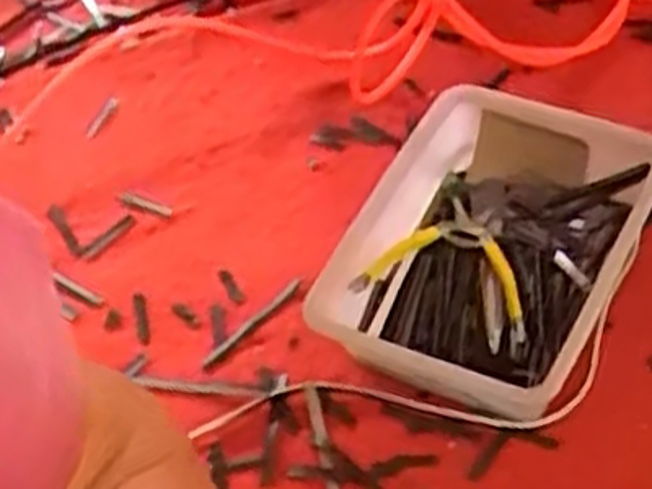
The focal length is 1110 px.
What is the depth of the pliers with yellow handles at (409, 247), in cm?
89.5
